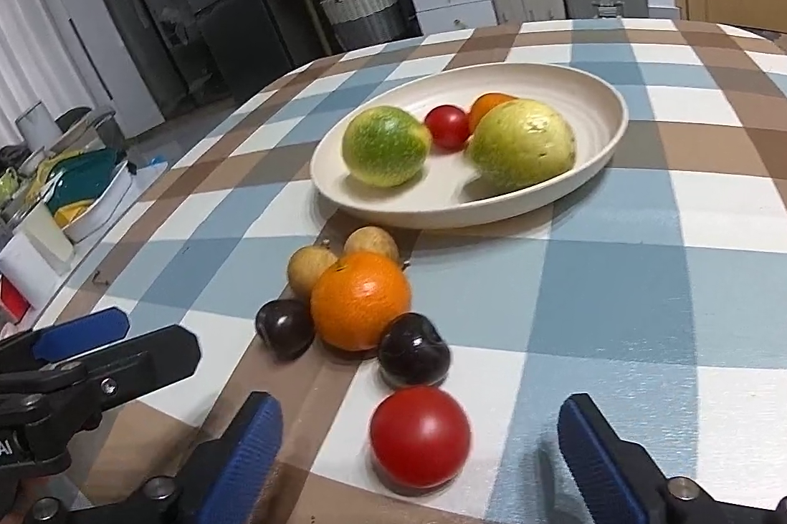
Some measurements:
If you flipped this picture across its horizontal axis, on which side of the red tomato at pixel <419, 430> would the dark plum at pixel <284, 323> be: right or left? Left
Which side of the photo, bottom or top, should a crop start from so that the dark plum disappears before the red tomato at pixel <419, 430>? Top
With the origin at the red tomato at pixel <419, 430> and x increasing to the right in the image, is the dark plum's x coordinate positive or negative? Negative
